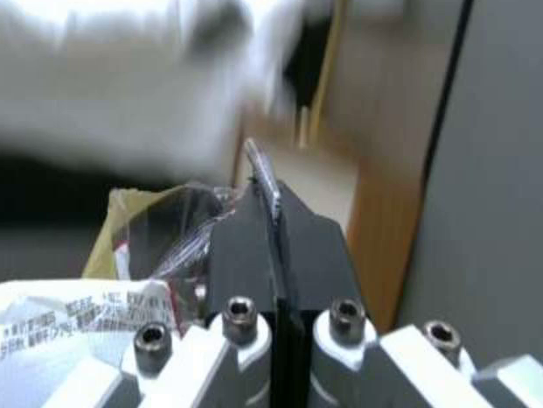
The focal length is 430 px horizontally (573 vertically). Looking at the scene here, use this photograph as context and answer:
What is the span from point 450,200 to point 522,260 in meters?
0.19

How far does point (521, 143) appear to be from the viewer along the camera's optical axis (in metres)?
1.06

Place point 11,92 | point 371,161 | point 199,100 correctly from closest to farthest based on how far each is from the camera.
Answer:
point 11,92 → point 199,100 → point 371,161

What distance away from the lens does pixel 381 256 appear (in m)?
1.05

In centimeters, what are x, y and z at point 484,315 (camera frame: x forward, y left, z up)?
(108.8, -52.3, -20.8)

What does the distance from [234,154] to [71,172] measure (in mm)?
431

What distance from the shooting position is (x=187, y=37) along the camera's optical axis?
3.064 ft

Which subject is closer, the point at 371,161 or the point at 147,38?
the point at 147,38

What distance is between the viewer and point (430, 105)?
3.891 feet

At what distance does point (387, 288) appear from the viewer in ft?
3.69

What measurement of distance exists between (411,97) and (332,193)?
16.32 inches

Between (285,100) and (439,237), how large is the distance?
1.698 feet

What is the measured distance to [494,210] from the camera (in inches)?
42.78

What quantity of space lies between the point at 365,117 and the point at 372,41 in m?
0.17

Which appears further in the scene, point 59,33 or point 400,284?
point 400,284

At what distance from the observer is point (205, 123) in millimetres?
1031

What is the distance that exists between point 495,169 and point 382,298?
1.184ft

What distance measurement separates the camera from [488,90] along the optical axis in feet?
3.63

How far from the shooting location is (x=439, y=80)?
1.18 meters

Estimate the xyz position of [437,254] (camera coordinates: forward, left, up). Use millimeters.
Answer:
(1159, -435, -101)

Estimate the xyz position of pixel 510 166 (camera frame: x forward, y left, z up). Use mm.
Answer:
(1073, -571, 66)

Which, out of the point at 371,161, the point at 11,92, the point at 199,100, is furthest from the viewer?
the point at 371,161

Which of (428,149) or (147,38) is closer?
(147,38)
